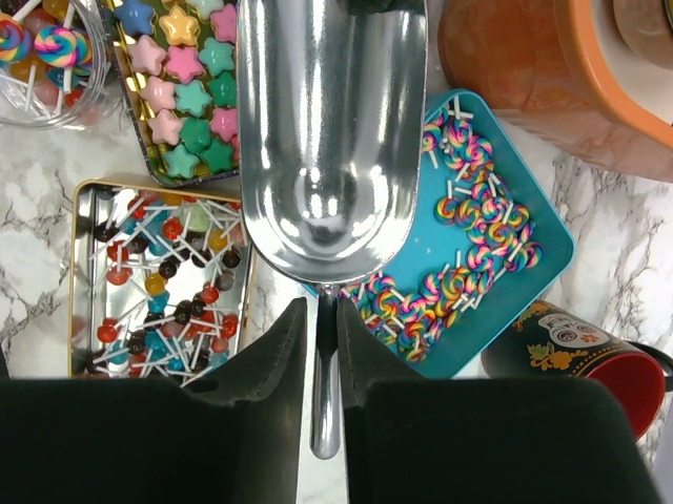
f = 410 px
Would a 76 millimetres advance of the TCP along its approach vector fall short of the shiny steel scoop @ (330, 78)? no
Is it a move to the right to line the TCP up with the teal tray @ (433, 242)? yes
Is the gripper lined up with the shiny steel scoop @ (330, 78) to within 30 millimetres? no
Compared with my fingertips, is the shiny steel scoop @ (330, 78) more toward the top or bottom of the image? top
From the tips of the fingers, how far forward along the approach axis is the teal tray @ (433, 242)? 166 millimetres
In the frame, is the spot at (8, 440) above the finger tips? no
